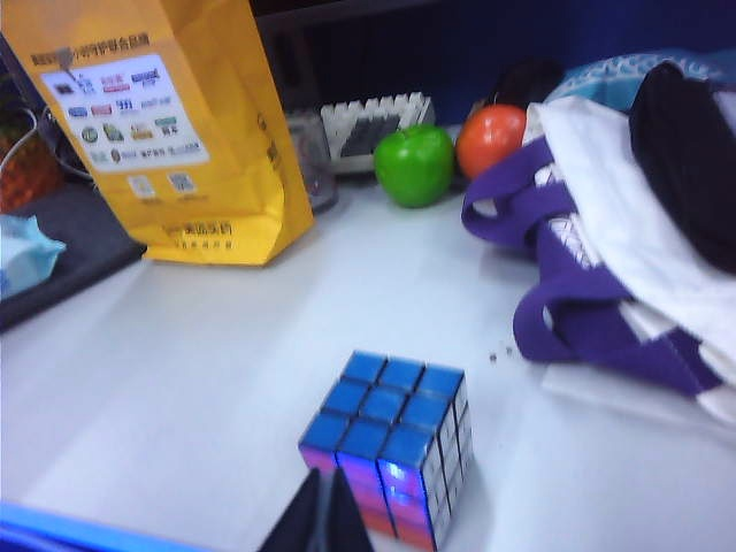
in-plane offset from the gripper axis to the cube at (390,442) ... 1.4 cm to the right, 8.9 cm down
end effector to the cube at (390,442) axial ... 8.5 cm
